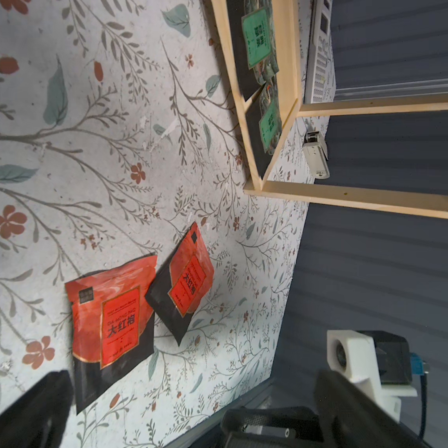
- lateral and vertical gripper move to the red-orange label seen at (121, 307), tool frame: 51 millimetres to the left / 46 millimetres down
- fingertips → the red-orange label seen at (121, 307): 113 millimetres
